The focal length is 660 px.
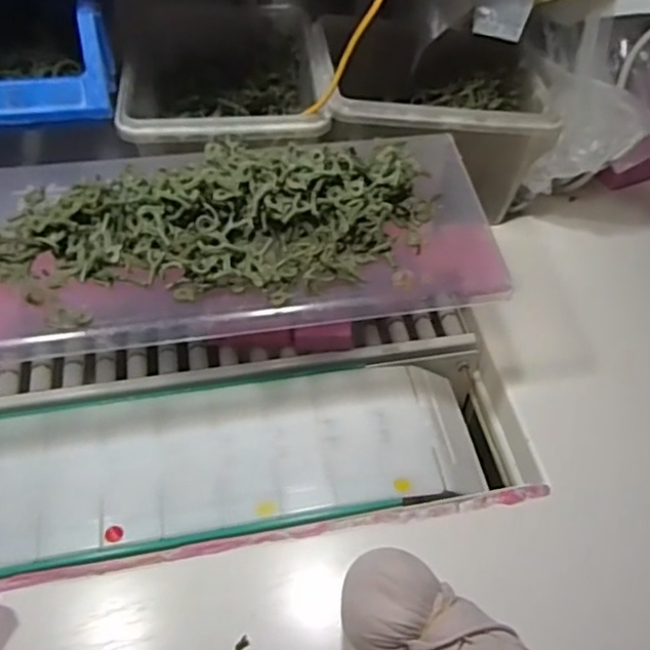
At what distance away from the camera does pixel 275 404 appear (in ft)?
1.591

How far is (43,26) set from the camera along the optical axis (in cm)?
57.3

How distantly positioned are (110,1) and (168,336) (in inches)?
13.02

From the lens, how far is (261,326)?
0.429 m

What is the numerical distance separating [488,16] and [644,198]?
27.0cm

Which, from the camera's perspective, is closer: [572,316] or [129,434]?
[129,434]

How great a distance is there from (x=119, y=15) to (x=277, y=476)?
0.414 metres

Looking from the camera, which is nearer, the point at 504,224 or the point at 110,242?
the point at 110,242

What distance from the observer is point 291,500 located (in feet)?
1.426

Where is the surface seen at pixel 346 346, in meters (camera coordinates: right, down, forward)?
(0.019, 0.020, 0.526)

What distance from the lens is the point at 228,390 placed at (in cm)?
50.1

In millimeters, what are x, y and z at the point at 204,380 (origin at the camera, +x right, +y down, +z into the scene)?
(-91, 46, 514)

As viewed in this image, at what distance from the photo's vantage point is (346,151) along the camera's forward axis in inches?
18.07

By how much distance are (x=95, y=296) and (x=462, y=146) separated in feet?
1.092

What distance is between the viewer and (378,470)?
45.1 cm

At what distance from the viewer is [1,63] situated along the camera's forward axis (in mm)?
543

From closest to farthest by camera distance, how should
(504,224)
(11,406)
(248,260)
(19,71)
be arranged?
(248,260), (11,406), (19,71), (504,224)

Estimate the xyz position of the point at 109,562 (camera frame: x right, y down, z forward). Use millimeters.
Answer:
(-136, 153, 417)

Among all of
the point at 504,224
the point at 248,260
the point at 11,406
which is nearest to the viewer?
the point at 248,260

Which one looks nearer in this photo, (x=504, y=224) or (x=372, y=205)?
(x=372, y=205)

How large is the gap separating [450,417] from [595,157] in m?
0.247

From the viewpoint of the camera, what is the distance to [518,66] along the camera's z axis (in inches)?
24.18

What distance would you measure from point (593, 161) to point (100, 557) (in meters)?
0.479
